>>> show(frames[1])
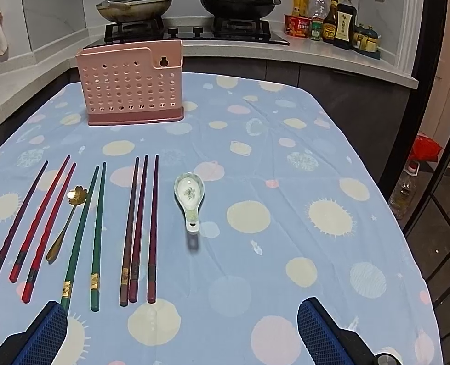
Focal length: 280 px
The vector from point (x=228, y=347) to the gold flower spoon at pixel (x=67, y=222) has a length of 232 mm.
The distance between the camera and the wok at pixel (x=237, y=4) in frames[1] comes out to 937 mm.
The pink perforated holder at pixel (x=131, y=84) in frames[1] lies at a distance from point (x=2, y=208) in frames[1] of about 294 mm.
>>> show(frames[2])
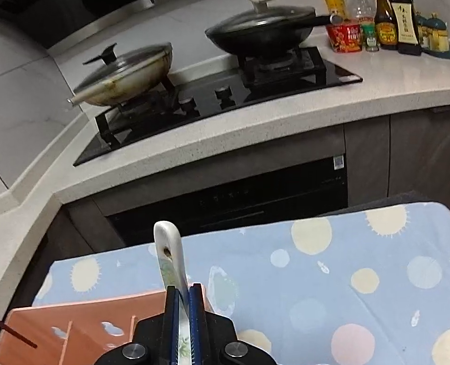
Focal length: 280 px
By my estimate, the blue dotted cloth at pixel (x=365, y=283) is 277 mm from the camera.
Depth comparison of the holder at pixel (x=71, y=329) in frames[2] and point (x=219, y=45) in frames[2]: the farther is point (x=219, y=45) in frames[2].
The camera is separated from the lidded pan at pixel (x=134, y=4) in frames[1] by 889 mm.
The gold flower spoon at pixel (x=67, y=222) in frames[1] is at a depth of 300 mm.
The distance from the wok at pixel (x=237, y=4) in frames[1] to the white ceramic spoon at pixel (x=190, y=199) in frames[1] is 931 mm.
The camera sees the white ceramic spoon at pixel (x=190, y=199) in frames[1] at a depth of 341 mm.
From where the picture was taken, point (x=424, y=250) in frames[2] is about 283 mm away.
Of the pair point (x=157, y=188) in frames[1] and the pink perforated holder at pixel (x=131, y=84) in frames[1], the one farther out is the pink perforated holder at pixel (x=131, y=84) in frames[1].
